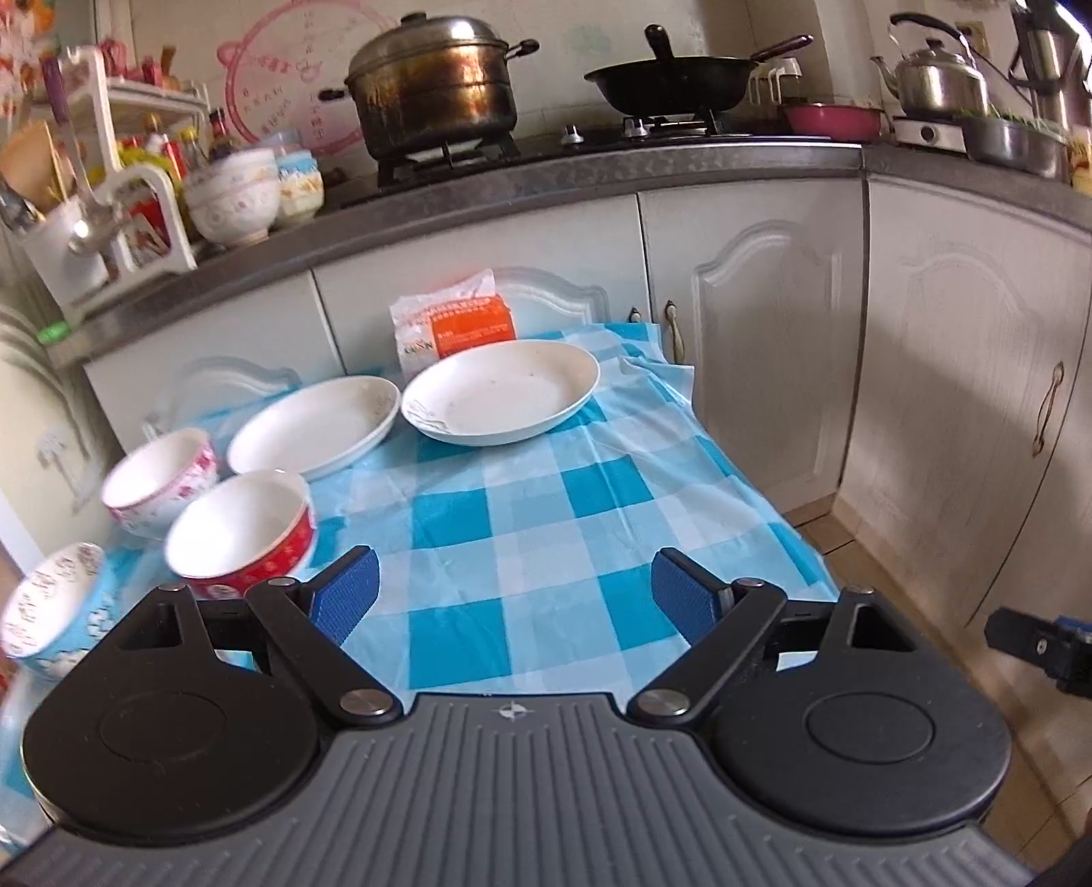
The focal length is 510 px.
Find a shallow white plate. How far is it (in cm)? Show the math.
Position in the image: (506, 392)
Edge pixels: (402, 409), (598, 377)
Apparent size = sqrt((598 - 402)**2 + (409 - 377)**2) = 199 px
Physical size ~ 17.7 cm
Distance from the camera = focal length * physical size / apparent size = 510 * 17.7 / 199 = 45.4 cm
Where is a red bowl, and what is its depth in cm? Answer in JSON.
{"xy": [836, 121], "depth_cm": 62.8}
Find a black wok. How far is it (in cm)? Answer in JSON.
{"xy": [669, 84], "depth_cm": 62.3}
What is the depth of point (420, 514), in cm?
36.2
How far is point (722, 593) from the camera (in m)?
0.099
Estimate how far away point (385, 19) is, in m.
0.755
